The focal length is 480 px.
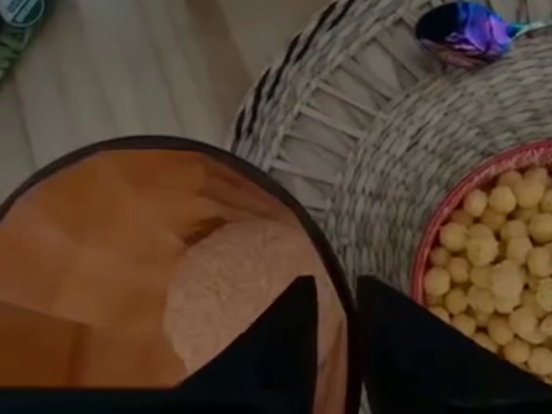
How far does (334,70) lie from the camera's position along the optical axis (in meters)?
0.259

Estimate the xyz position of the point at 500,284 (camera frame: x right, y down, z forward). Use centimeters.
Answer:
(8.3, 2.9, 17.0)

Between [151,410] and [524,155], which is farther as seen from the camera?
[524,155]

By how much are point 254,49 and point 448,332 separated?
0.229 meters

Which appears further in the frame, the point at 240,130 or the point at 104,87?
the point at 104,87

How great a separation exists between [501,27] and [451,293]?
138 millimetres

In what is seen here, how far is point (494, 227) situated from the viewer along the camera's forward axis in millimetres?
181

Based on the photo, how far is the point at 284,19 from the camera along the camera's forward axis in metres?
0.269

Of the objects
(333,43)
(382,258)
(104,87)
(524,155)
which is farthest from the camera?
(104,87)

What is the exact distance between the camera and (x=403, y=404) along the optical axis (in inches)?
2.88

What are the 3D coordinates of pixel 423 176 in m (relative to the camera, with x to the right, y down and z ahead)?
(0.076, -0.016, 0.241)

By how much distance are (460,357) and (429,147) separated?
19.2 cm

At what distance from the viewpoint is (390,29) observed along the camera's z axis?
254 millimetres

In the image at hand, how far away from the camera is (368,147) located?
0.249 meters

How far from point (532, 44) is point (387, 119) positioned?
8.3 centimetres

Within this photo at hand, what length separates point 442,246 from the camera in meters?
0.186

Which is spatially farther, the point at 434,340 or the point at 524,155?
the point at 524,155

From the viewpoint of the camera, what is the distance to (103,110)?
0.286m

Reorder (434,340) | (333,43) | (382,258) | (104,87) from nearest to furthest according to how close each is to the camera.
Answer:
(434,340), (382,258), (333,43), (104,87)

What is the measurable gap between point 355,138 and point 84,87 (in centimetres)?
16.5

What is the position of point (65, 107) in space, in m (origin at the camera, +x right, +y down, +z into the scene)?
(-0.126, -0.060, 0.291)

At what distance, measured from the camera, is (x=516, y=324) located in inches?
6.68
